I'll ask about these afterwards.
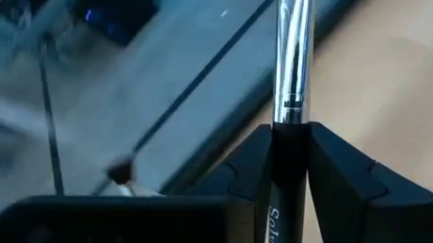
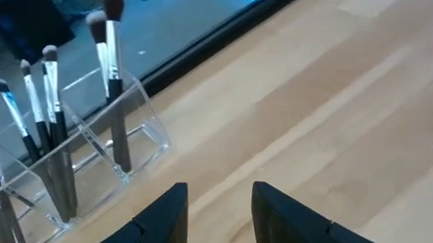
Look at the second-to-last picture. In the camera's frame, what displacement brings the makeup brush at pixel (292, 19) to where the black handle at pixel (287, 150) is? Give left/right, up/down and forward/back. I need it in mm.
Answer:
2 millimeters left / 41 millimeters down / 1 millimeter back
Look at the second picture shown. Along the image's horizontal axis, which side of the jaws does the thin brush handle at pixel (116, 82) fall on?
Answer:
left
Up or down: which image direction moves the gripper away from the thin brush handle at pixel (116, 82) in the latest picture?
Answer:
down
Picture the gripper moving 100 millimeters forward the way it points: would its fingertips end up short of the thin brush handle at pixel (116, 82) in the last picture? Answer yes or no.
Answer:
yes
